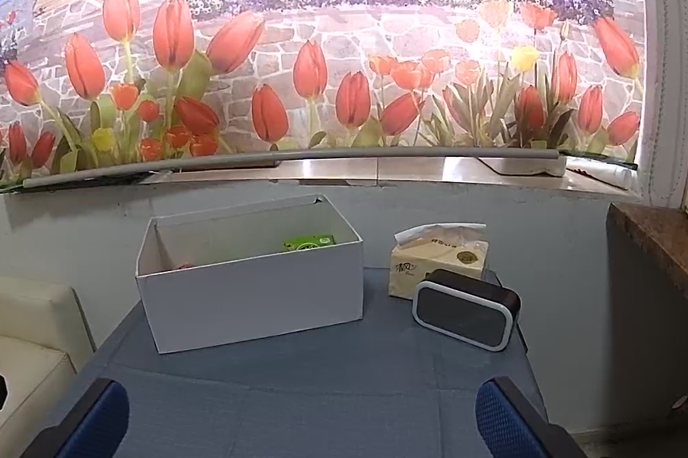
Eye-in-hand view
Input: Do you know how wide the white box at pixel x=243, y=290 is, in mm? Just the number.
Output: 281
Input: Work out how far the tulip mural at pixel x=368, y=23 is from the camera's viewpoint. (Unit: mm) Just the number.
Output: 590
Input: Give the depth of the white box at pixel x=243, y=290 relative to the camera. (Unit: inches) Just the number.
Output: 20.1
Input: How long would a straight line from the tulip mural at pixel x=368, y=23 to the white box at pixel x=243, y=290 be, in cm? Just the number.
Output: 46.2
